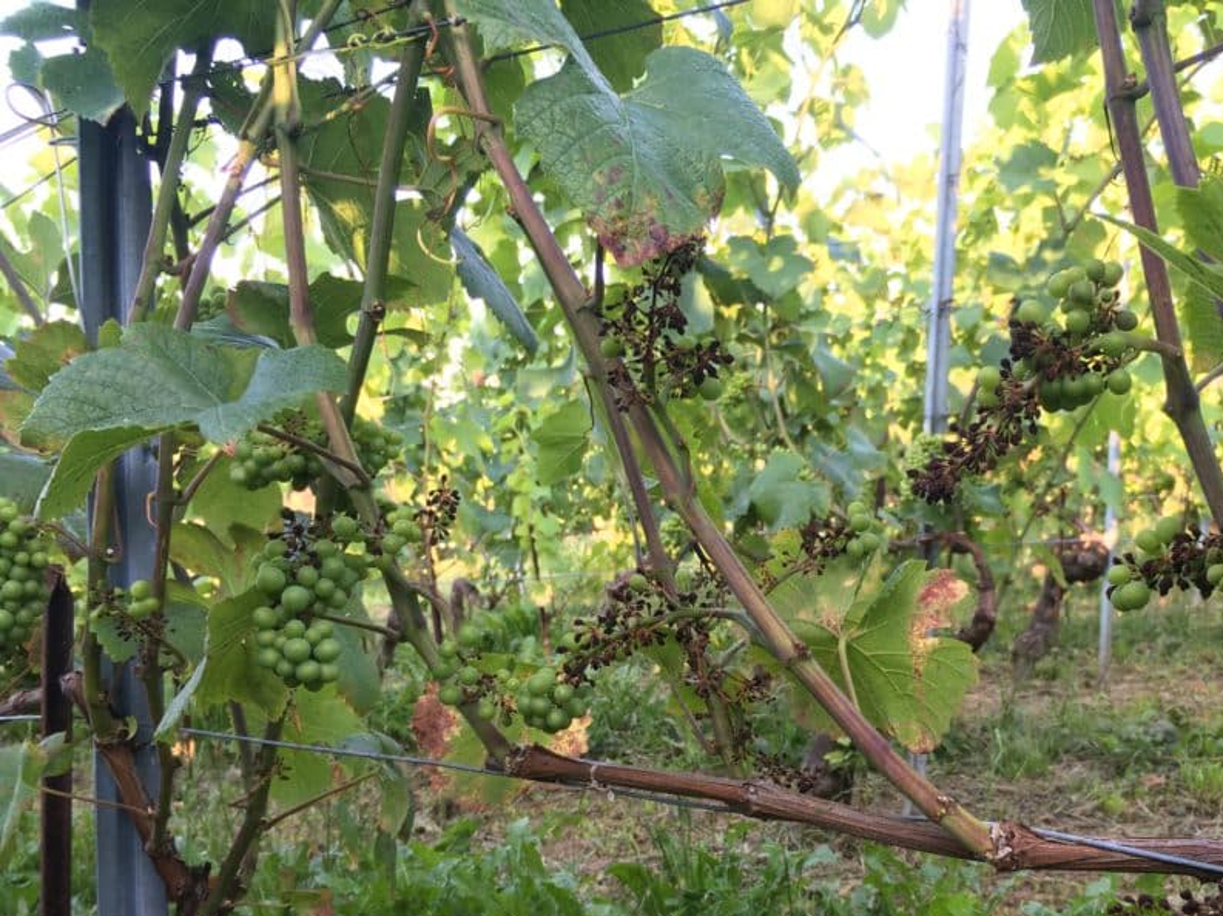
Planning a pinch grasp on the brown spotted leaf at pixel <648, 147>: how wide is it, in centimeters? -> I'd estimate 12.4cm.
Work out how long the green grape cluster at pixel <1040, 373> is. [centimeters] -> About 12.7cm.
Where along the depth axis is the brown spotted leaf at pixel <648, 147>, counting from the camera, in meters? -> About 0.707m from the camera.
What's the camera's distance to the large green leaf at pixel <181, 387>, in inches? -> It's roughly 28.1in from the lens.
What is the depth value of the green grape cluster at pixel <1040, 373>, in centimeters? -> It's about 65.5cm away.
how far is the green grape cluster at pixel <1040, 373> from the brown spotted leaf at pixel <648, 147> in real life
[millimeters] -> 209mm
